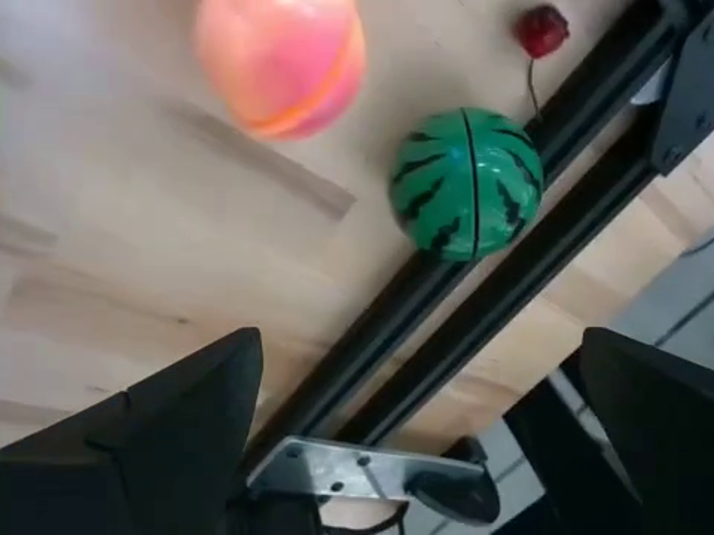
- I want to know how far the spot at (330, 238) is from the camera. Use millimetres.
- The depth is 235 mm.
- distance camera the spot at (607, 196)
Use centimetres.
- 24.4 cm or so.
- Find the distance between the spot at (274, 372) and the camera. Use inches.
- Roughly 11.1 in.
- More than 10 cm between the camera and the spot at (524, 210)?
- Yes.
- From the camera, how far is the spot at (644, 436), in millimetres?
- The spot at (644, 436) sits about 83 mm away.
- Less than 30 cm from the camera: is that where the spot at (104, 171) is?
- Yes.
